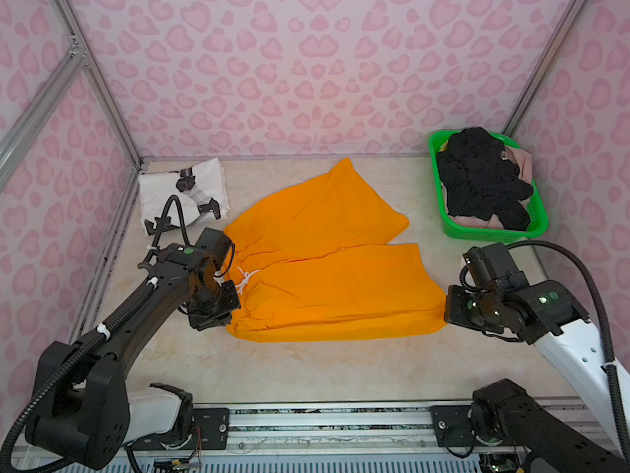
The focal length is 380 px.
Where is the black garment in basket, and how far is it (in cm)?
(480, 183), 102.0 cm
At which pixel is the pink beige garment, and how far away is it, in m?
(523, 160), 1.055 m
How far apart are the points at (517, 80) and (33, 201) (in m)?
1.253
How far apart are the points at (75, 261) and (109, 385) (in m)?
0.662
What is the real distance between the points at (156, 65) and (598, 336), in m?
1.067
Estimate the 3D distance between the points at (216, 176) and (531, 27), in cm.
92.8
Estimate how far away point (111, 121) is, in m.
1.114
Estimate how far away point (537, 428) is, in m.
0.573
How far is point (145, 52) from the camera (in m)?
0.988
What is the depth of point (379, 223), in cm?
105.2
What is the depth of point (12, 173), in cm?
69.9
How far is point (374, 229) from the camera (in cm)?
104.2
